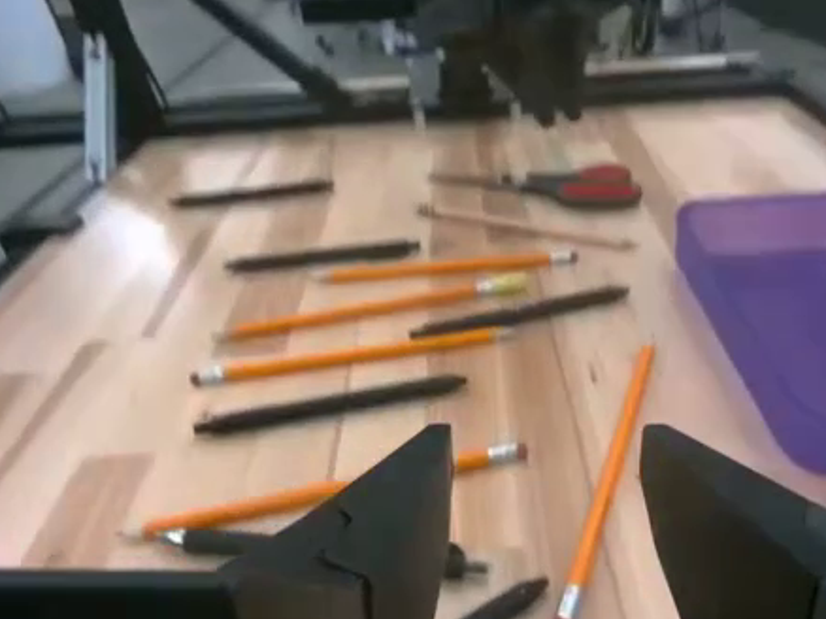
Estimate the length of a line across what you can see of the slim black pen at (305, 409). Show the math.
True size ≈ 14.3 cm
Edges: (194, 429), (467, 381)
Apparent size = √((467 − 194)² + (429 − 381)²) = 277 px
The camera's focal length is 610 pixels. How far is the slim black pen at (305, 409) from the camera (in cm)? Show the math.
Distance from the camera = focal length × true size ÷ apparent size = 610 × 14.3 ÷ 277 = 31.5 cm
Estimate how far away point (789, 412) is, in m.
0.278
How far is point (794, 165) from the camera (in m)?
0.552
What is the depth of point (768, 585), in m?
0.067
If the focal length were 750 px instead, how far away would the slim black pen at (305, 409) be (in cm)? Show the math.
Distance from the camera = focal length × true size ÷ apparent size = 750 × 14.3 ÷ 277 = 38.7 cm
